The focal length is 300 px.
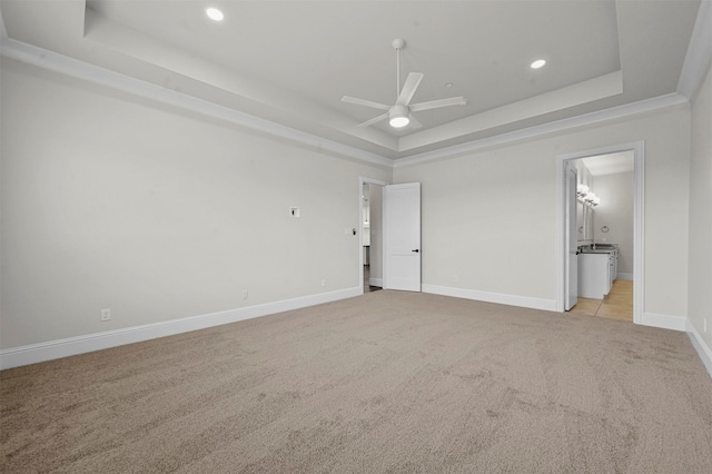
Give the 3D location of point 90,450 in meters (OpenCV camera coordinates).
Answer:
(-1.47, 1.18, 1.66)

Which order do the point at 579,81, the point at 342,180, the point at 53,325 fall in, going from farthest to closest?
the point at 342,180 > the point at 579,81 > the point at 53,325

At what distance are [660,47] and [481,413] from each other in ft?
11.4

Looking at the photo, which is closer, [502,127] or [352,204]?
[502,127]

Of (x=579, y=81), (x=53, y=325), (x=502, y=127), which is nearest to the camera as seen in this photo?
(x=53, y=325)

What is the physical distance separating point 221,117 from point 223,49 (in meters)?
0.98

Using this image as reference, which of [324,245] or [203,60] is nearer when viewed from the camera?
[203,60]

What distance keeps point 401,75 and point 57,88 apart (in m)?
3.53

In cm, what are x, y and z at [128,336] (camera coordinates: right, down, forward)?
(-246, 108, 323)

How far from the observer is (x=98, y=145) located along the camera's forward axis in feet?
10.0

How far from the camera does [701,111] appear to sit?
3.02m

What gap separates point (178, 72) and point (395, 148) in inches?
149

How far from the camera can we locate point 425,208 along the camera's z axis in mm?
6164

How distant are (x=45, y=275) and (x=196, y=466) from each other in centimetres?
259

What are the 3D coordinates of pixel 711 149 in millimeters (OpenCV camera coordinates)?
(3157, -776, 2652)

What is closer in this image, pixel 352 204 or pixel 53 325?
pixel 53 325

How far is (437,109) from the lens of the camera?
4.56 m

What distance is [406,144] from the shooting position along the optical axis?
584 centimetres

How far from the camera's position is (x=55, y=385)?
2350mm

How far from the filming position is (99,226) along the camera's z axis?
10.1ft

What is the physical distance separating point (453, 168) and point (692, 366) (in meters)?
4.12

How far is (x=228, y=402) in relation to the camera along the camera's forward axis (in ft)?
6.97

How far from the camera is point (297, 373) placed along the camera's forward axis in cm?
256
